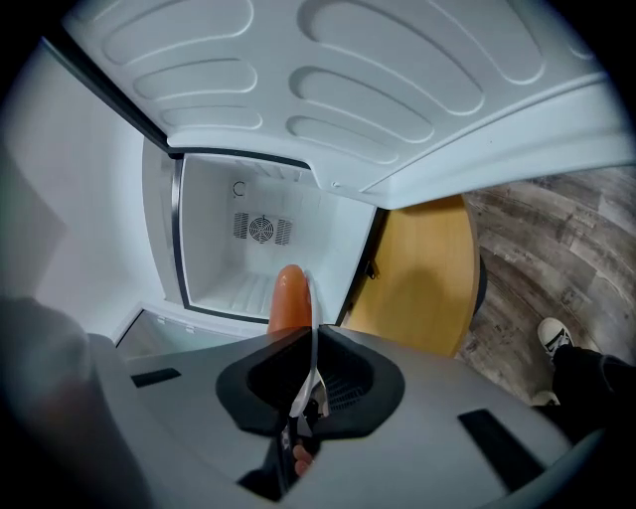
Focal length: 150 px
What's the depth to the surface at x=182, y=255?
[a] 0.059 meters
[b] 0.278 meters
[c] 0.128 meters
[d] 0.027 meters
[b] 0.278 meters
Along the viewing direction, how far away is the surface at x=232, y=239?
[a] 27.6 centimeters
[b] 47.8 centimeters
[b] 47.8 centimeters
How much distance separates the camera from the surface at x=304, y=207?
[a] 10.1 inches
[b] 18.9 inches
[b] 18.9 inches
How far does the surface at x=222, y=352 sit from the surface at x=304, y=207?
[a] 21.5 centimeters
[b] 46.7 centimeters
[b] 46.7 centimeters
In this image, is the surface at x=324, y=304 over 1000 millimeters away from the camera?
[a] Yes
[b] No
[b] No
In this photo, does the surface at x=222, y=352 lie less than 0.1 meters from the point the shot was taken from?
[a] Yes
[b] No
[a] Yes
